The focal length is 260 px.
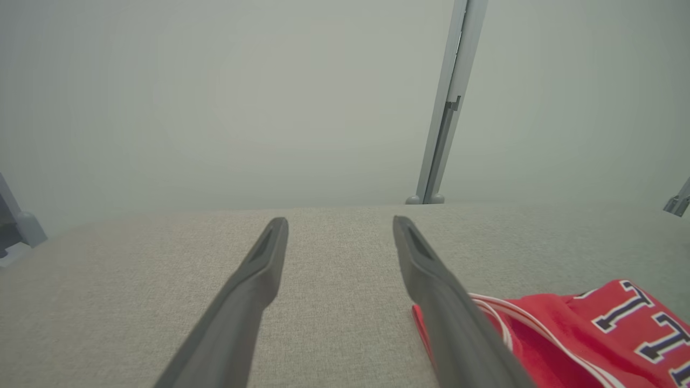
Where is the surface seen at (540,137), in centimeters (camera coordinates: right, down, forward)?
(54.1, -18.8, 71.6)

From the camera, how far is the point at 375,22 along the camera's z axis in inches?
20.92

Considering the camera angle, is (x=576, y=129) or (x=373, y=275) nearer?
(x=373, y=275)

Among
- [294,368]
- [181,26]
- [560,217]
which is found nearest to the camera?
[294,368]

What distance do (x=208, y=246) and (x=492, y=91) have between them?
0.701 metres

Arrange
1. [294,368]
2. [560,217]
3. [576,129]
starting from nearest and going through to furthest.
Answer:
[294,368] < [560,217] < [576,129]

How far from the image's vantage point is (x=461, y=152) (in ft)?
2.306

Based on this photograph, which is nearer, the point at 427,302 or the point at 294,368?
the point at 427,302

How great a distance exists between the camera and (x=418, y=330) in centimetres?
20.8

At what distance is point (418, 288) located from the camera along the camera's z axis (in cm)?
8.0

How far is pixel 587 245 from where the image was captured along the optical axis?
13.15 inches

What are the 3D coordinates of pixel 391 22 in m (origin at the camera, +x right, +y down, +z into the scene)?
(0.094, -0.379, 0.536)

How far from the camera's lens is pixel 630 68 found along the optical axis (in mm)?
653

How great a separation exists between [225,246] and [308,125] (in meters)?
0.382

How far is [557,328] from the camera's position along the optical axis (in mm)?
190

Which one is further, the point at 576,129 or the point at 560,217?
the point at 576,129

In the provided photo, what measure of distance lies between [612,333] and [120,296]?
0.406 meters

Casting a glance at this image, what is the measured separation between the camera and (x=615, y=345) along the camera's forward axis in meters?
0.174

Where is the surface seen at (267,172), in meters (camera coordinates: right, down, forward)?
(-0.190, -0.080, 0.633)

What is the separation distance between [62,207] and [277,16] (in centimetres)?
65.1

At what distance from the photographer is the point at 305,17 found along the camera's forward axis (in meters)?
0.506

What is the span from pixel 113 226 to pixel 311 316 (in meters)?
0.311

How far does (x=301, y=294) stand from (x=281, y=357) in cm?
5.8
